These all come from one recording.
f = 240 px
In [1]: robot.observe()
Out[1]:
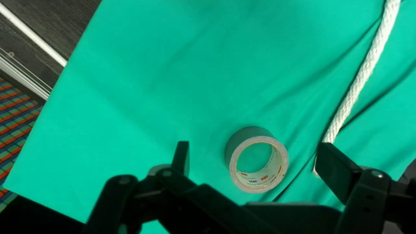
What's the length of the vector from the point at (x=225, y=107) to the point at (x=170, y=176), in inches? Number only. 11.6
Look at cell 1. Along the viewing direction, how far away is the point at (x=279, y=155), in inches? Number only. 15.0
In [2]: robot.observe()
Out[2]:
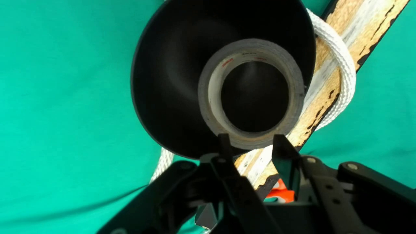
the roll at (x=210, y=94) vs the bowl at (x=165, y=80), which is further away bowl
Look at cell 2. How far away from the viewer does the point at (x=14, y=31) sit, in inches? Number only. 9.7
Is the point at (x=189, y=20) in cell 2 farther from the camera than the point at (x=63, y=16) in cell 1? no
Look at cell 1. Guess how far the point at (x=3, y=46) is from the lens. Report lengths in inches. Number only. 43.7
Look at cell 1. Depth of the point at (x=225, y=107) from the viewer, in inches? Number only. 15.5
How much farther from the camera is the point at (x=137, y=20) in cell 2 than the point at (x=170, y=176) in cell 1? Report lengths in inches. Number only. 5.6
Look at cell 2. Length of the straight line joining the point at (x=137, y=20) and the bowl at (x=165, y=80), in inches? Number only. 2.8
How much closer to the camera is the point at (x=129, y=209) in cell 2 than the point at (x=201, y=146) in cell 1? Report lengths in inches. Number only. 12.8
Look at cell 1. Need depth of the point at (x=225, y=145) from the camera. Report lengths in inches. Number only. 16.3
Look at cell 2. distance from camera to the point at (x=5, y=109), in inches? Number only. 11.0
